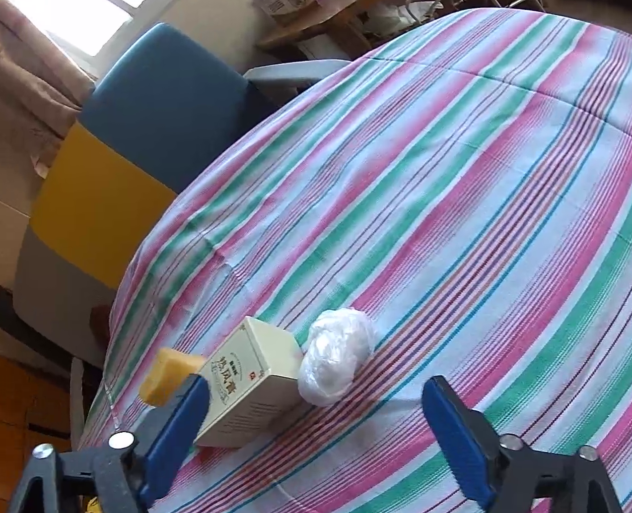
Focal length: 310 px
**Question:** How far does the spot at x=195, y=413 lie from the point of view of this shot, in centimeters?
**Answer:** 9.0

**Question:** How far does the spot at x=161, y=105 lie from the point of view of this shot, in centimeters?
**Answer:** 68.9

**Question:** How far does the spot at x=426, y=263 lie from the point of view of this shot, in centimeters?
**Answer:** 19.4

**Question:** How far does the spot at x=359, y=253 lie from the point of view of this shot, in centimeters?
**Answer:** 23.4

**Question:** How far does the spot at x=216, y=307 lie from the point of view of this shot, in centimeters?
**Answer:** 31.5

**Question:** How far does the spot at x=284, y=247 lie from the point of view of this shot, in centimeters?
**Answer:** 28.8

